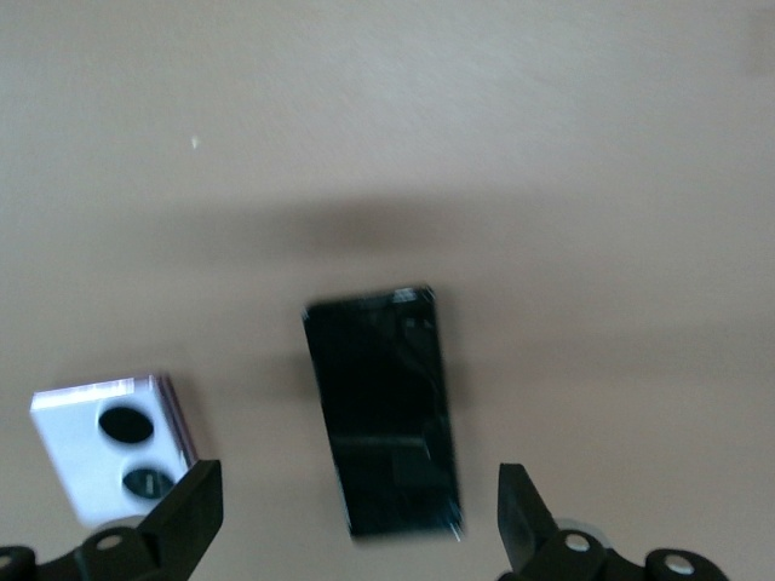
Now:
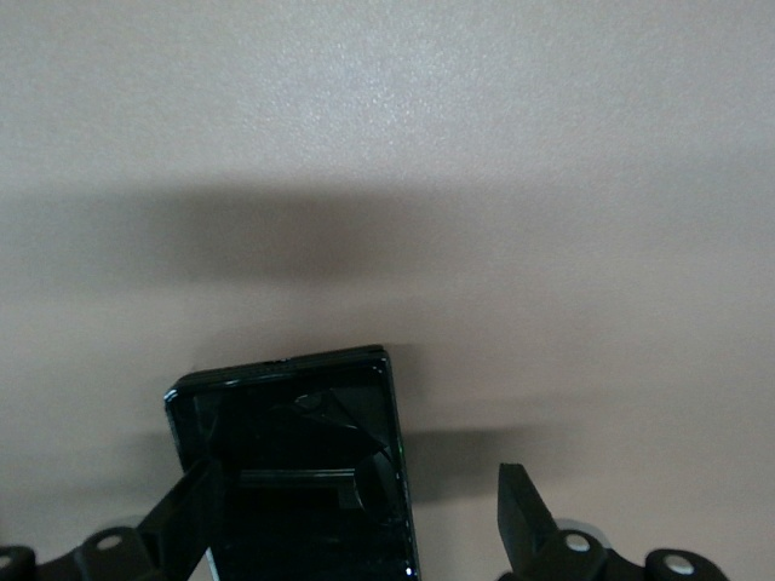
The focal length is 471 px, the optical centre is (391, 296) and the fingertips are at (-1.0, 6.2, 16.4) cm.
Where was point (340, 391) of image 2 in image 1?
[408, 329]
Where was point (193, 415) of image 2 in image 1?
[317, 329]
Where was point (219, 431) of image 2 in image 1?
[334, 347]
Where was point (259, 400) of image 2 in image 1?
[358, 322]
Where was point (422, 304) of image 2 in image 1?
[459, 263]
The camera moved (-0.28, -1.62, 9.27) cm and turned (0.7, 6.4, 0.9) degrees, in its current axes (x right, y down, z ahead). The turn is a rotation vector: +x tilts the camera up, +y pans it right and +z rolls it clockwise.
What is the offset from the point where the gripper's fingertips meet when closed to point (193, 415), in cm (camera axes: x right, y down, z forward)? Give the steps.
Match in image 1: (317, 329)
Lens distortion: small
Corrected for the turn = (317, 329) rotated by (-0.7, -6.4, -0.9) degrees = (262, 337)
Parallax in y = 337 - 415 = -78 px
Pixels from centre = 337 - 296 = 41 px
Depth = (focal length * move down - pixels from centre * move ahead) / parallax = (471 * (-1.62) - 41 * 9.27) / (-78) = (-763.02 - 380.07) / (-78) = -1143.09 / (-78) = 14.7 cm
Right of the camera = (x - centre x) * depth / focal length = (193 - 391) * 14.7 / 471 = -6.2 cm
Down from the camera = (y - centre y) * depth / focal length = (415 - 296) * 14.7 / 471 = 3.7 cm
Offset = (right, down, depth) - fingertips = (-6.2, 3.7, 14.7) - (-1.0, 6.2, 16.4) = (-5.2, -2.5, -1.7) cm
Between the fingers? no
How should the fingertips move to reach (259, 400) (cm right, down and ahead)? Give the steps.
Match in image 1: (358, 322)
Lens distortion: small
Corrected for the turn = (358, 322) rotated by (-0.7, -6.4, -0.9) degrees = (305, 329)
Parallax in y = 329 - 400 = -71 px
Pixels from centre = 329 - 296 = 33 px
Depth = (focal length * move down - pixels from centre * move ahead) / parallax = (471 * (-1.62) - 33 * 9.27) / (-71) = (-763.02 - 305.91) / (-71) = -1068.93 / (-71) = 15.1 cm
Right of the camera = (x - centre x) * depth / focal length = (259 - 391) * 15.1 / 471 = -4.2 cm
Down from the camera = (y - centre y) * depth / focal length = (400 - 296) * 15.1 / 471 = 3.3 cm
Offset = (right, down, depth) - fingertips = (-4.2, 3.3, 15.1) - (-1.0, 6.2, 16.4) = (-3.2, -2.9, -1.3) cm
Between the fingers? no
